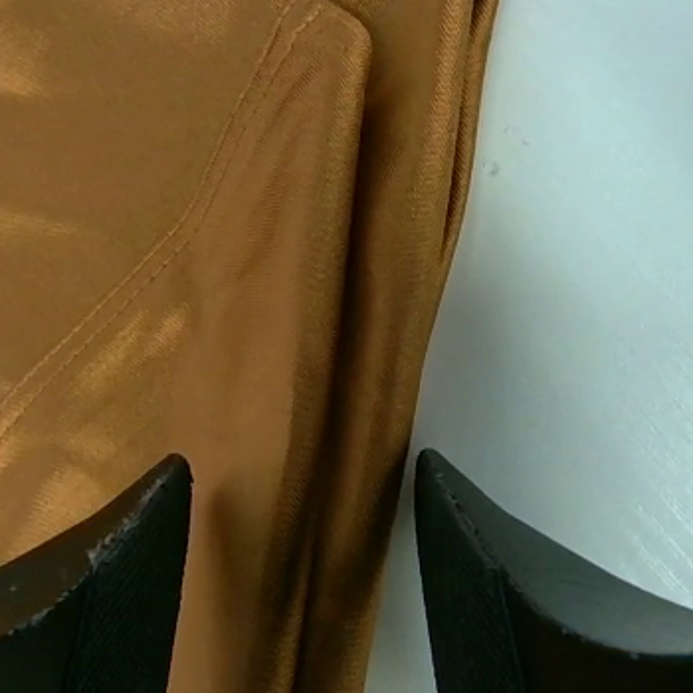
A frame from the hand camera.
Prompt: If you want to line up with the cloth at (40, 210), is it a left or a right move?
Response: Left!

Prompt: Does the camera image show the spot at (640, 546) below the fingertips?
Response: Yes.

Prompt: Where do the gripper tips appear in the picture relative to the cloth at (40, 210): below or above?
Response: In the picture, the gripper tips are below the cloth at (40, 210).

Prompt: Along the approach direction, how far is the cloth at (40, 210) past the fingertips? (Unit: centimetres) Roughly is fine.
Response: 6 centimetres from the fingertips.

